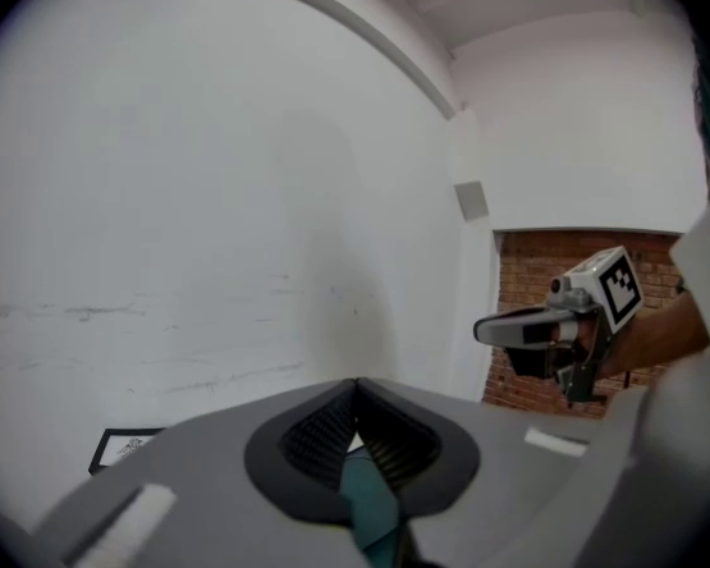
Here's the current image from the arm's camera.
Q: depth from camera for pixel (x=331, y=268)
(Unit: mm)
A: 461 mm.
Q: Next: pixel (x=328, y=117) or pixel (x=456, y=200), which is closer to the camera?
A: Pixel (x=328, y=117).
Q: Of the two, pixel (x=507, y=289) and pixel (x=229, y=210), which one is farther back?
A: Pixel (x=507, y=289).
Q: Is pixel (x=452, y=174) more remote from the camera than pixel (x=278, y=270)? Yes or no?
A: Yes.
